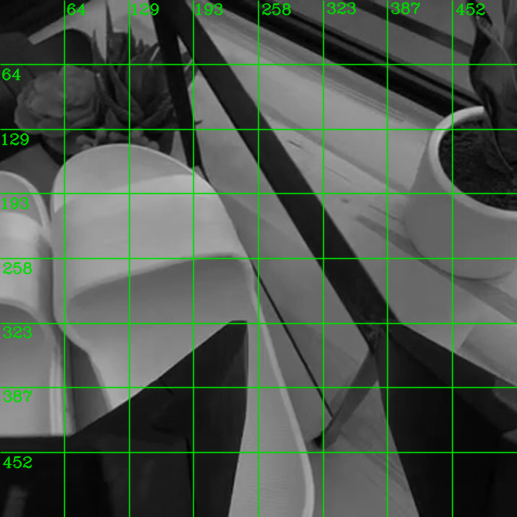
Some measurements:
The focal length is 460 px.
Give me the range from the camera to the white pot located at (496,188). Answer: 28.4 cm
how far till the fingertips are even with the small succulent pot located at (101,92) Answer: 23.6 cm
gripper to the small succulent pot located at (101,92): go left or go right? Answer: left
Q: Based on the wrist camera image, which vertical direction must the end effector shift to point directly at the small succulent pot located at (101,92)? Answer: up
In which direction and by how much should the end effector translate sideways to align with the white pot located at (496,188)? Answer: 12.6 cm to the right
